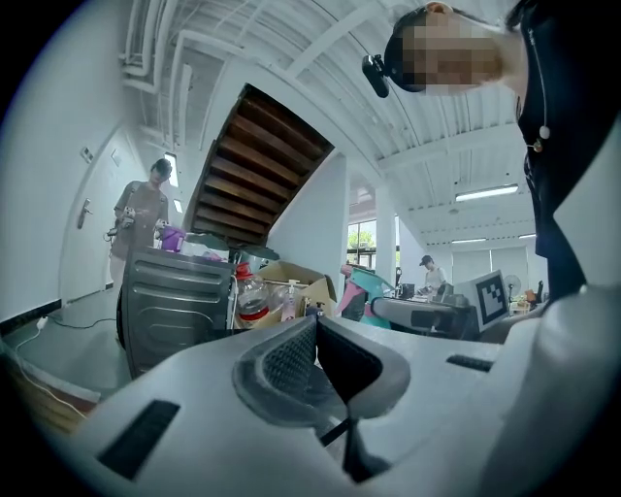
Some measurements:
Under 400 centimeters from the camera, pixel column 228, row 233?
yes
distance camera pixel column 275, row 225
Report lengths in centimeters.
251.6
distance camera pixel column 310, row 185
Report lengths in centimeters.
200.2
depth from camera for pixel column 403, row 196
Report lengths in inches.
100.3
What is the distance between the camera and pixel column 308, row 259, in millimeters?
1721
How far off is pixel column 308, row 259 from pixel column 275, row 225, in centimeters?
112.9
